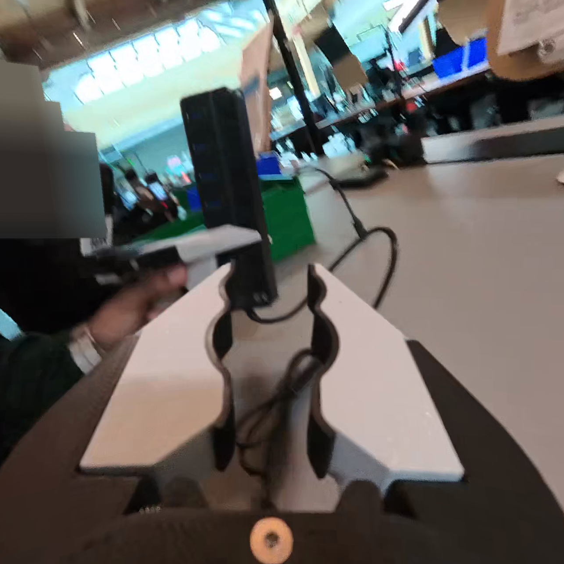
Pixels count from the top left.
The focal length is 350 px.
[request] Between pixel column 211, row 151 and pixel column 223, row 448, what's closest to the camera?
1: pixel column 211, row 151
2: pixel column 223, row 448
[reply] 2
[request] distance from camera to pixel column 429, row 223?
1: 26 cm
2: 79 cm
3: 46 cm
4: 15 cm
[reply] 3
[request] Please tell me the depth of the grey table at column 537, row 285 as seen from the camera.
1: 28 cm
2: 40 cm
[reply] 1
